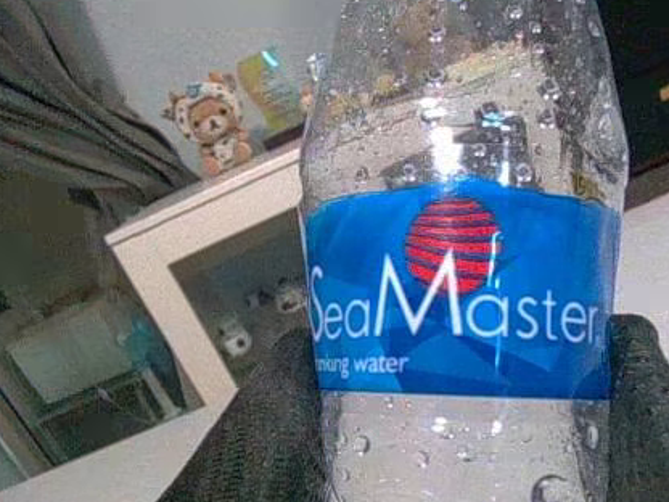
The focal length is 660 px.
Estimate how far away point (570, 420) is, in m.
0.080
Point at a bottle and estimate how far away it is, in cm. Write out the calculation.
Pixel: (465, 166)
Edge pixels: (309, 310), (610, 310)
Apparent size = 610 - 309 = 301 px
True size ≈ 4.0 cm
Distance from the camera = focal length * true size / apparent size = 660 * 4.0 / 301 = 8.8 cm
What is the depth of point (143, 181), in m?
1.253
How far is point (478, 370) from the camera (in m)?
0.077
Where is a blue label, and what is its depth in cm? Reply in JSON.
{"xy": [468, 287], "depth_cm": 7.7}
